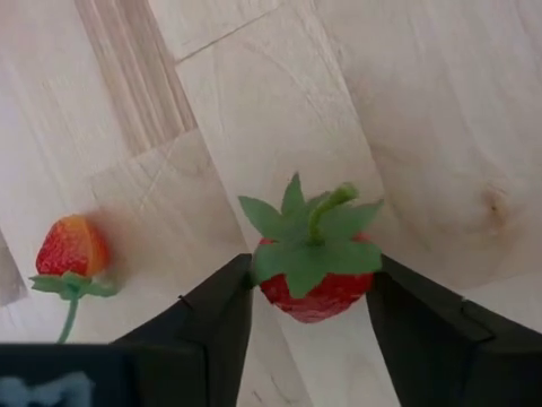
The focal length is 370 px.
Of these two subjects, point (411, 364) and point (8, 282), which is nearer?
point (411, 364)

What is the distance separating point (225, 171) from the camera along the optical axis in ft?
0.39

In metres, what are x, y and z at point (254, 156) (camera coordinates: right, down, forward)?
(-0.005, -0.015, 0.114)

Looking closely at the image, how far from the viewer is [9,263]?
143 mm

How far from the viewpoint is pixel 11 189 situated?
13.7 centimetres

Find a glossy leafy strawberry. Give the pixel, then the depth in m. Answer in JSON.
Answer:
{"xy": [312, 266], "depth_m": 0.086}

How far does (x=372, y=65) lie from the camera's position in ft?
0.34

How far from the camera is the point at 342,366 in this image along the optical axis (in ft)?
0.39

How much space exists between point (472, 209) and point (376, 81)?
0.148 ft

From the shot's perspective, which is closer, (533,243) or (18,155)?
(533,243)

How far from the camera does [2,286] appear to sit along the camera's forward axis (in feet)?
0.48

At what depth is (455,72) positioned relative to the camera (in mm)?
98

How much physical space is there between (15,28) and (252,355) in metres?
0.14

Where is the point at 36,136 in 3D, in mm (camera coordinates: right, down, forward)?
(-85, -24, 131)

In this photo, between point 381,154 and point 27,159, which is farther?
point 27,159

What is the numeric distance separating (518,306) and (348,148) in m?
0.07

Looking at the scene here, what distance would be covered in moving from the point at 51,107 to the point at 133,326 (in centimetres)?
8.4

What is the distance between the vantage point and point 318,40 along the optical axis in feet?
0.34
